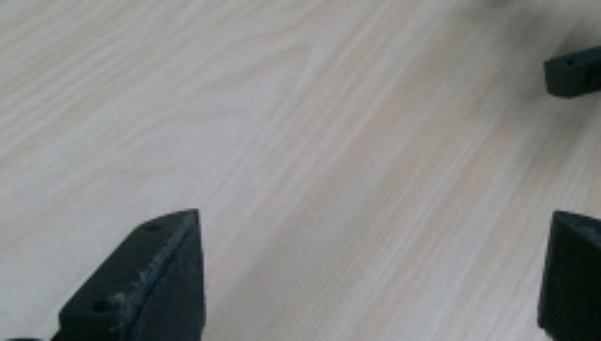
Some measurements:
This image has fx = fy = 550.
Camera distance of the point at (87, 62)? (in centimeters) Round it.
It's about 26 cm away.

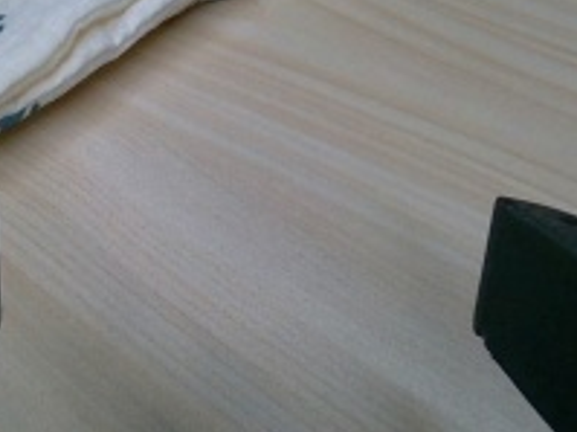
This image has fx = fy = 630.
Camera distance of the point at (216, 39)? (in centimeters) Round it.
It's about 18 cm away.

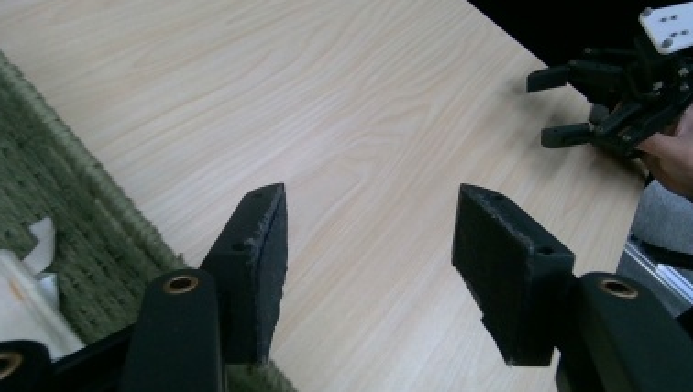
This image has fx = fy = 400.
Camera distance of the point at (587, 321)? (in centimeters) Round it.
It's about 6 cm away.

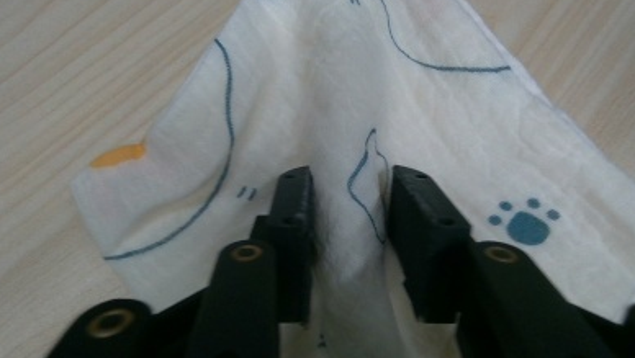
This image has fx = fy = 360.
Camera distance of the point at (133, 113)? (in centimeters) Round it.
It's about 13 cm away.

